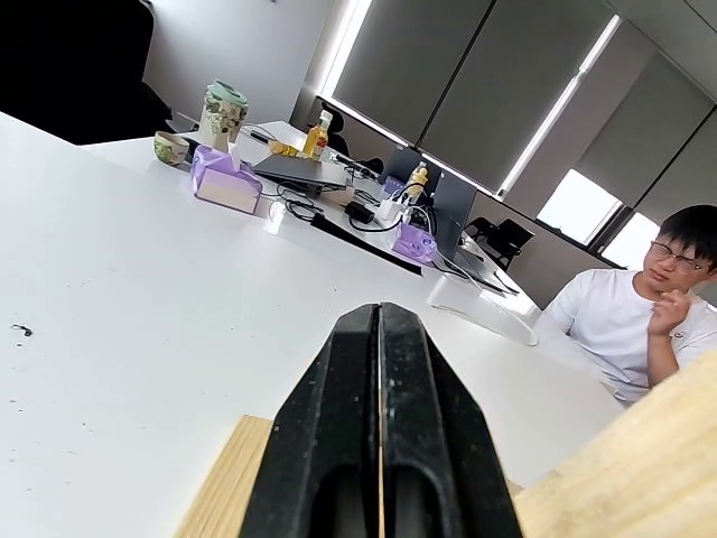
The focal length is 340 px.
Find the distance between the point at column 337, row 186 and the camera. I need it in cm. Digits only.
88.9

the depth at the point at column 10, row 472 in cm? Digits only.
17.3

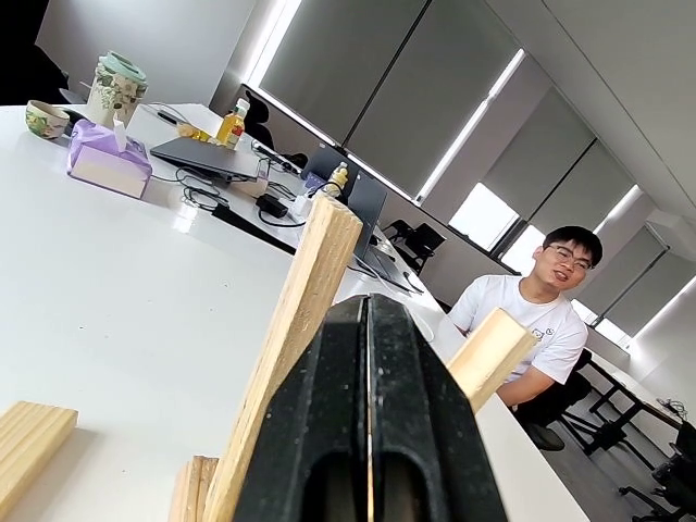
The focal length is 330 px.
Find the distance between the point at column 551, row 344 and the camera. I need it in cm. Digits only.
114.2

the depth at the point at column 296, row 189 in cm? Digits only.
143.1

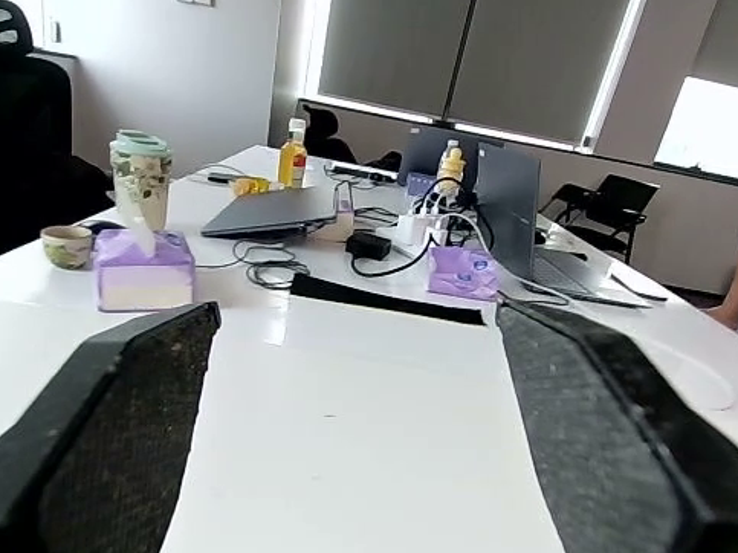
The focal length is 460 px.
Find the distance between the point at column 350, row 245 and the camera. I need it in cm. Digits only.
85.8

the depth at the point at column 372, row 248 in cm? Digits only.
84.9

